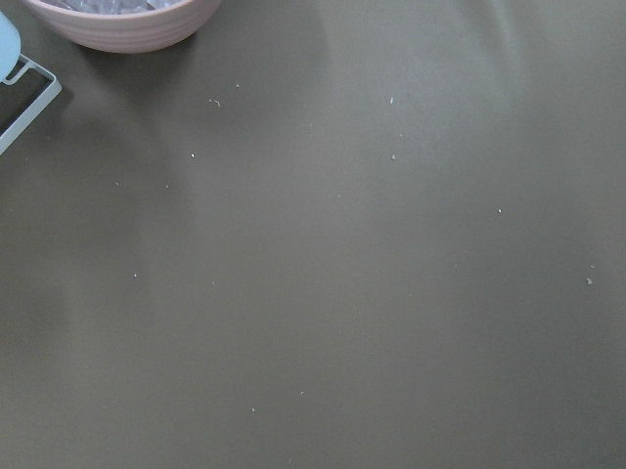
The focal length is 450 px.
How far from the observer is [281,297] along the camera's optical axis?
1.201ft

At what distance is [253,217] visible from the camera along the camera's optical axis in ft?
1.238

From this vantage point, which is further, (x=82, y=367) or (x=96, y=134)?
(x=96, y=134)

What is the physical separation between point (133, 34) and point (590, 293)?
44.2 centimetres

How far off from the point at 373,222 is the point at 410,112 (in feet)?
0.382

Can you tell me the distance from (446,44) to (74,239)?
387mm

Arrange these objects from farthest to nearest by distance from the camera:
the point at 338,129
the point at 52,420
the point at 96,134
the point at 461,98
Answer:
the point at 461,98
the point at 338,129
the point at 96,134
the point at 52,420

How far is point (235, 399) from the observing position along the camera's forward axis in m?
0.342

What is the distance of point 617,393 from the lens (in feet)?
1.313

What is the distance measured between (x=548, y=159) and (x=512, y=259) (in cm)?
11.4

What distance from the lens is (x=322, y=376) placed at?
357 millimetres

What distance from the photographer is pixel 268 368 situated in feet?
1.152

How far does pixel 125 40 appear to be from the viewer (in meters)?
0.331

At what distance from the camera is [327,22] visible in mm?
436

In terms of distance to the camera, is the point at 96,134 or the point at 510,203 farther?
the point at 510,203

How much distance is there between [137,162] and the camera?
1.214ft

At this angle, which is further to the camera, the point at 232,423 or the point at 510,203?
the point at 510,203

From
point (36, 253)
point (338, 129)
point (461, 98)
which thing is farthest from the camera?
point (461, 98)

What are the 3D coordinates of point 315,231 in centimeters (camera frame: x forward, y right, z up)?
(38.4, 0.2, 0.5)

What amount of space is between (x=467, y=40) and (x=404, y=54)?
0.073 m

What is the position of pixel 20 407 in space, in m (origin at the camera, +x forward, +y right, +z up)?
(0.315, -0.204, -0.119)

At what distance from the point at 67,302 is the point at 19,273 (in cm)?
4.2

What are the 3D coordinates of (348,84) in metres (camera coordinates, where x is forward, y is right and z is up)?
(0.425, 0.033, 0.143)
